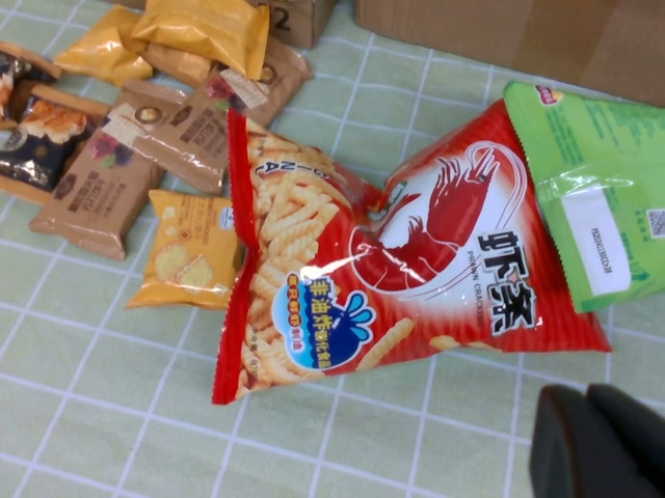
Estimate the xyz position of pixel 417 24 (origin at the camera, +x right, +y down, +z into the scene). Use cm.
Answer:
(6.5, -17.9, 47.6)

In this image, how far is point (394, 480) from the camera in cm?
32.6

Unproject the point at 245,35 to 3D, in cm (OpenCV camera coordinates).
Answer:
(-5.8, -15.5, 43.2)

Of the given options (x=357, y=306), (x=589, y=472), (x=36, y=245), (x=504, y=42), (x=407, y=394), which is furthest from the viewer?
(x=504, y=42)

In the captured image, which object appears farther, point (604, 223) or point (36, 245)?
point (36, 245)

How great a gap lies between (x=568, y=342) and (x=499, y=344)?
0.04m

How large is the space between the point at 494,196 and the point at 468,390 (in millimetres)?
108

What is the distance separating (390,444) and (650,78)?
315 millimetres

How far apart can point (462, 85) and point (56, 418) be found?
13.84 inches

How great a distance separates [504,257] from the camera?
324 millimetres

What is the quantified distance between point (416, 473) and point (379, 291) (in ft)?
0.33

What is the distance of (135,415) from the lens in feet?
1.12

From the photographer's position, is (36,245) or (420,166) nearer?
(420,166)

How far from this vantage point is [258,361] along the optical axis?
32.0cm

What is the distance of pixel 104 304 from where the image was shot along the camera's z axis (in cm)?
37.5

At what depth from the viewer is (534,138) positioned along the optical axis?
1.116 feet

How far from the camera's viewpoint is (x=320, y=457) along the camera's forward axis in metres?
0.33

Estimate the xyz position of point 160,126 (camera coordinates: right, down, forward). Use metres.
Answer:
(-0.112, -0.090, 0.418)

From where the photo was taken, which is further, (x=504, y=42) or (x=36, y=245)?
(x=504, y=42)

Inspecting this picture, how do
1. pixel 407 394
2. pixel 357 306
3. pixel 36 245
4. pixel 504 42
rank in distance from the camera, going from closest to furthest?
pixel 357 306 < pixel 407 394 < pixel 36 245 < pixel 504 42

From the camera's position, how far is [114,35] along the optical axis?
437 mm

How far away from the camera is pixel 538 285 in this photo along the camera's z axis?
32.7cm

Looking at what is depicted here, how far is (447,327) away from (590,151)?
0.12m
